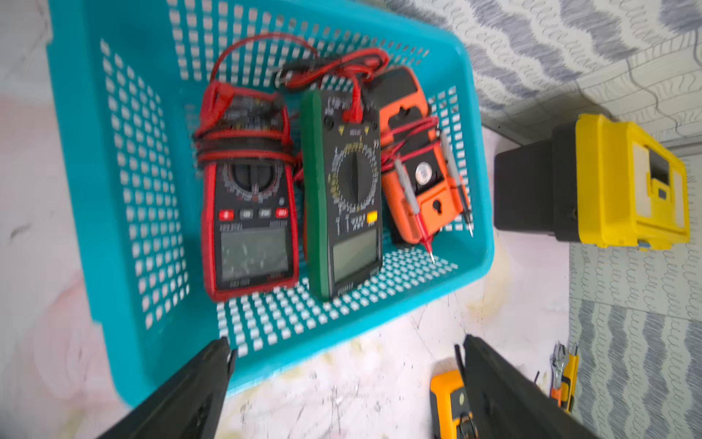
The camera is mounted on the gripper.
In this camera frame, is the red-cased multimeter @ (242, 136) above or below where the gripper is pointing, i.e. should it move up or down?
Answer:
up
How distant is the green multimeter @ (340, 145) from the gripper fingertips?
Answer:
14.7 cm
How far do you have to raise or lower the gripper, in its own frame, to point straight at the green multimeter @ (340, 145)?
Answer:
4.4 cm up
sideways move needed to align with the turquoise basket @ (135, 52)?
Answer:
15.2 cm to the left
